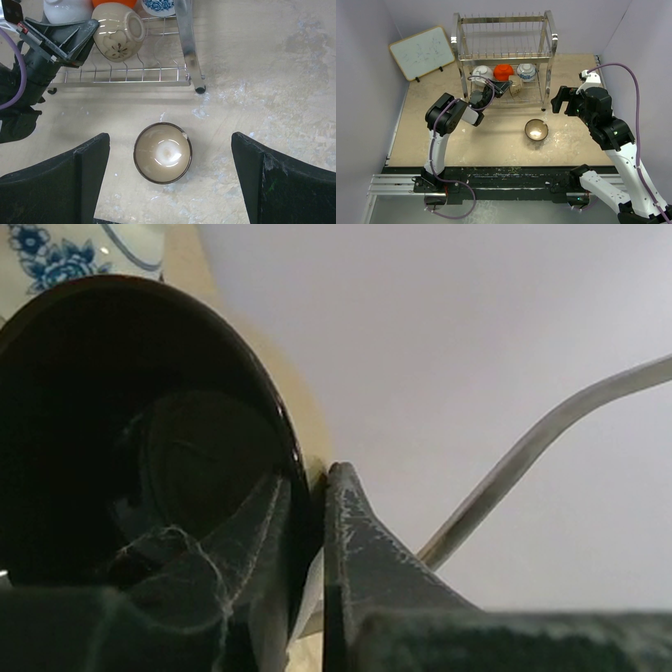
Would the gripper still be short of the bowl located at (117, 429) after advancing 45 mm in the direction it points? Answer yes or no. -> No.
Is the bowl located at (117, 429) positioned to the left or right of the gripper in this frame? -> Left.
